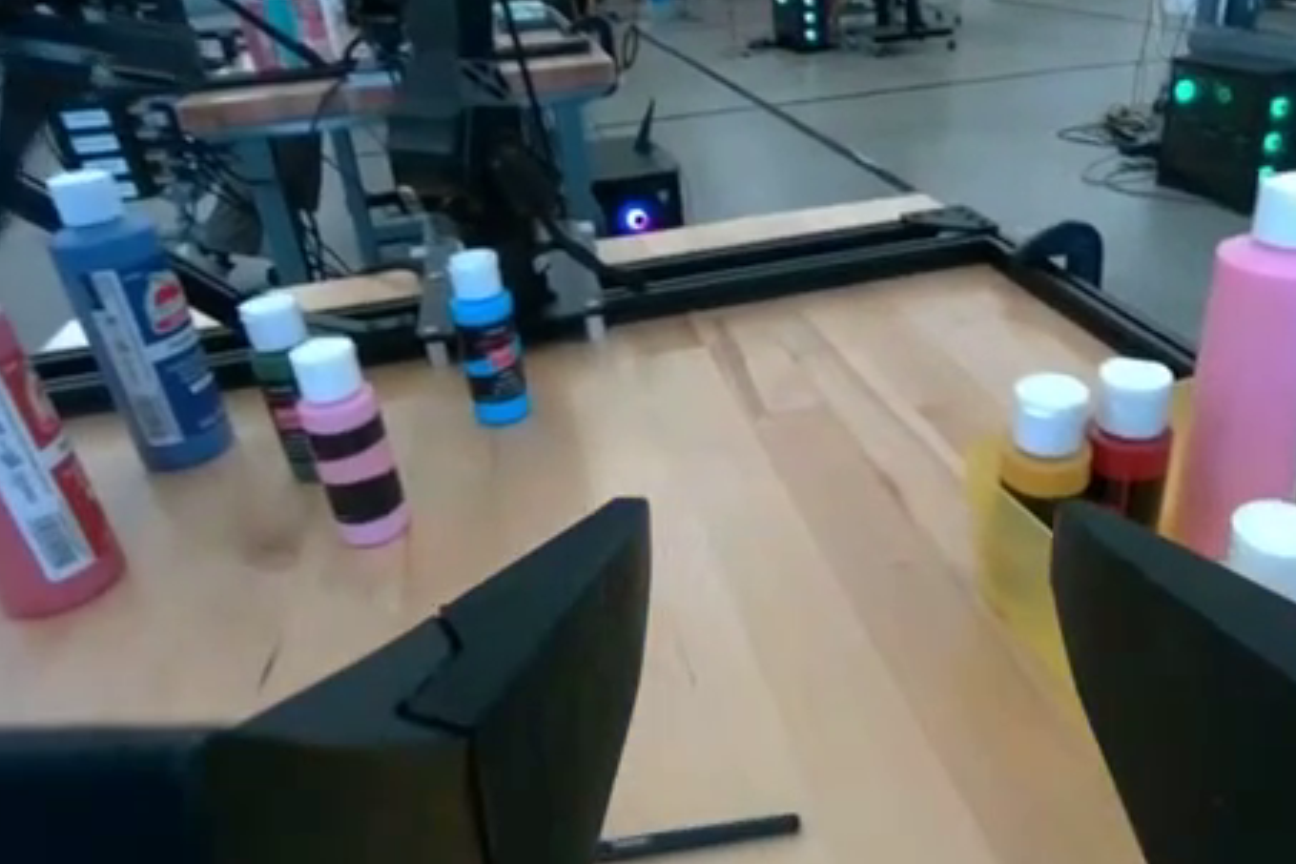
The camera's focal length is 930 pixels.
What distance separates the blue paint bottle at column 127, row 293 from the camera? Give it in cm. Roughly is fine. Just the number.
48
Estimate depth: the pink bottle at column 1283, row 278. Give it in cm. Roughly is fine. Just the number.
34
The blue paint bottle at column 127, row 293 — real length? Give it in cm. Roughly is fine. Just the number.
16
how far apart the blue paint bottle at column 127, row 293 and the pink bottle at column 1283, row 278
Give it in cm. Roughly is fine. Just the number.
54
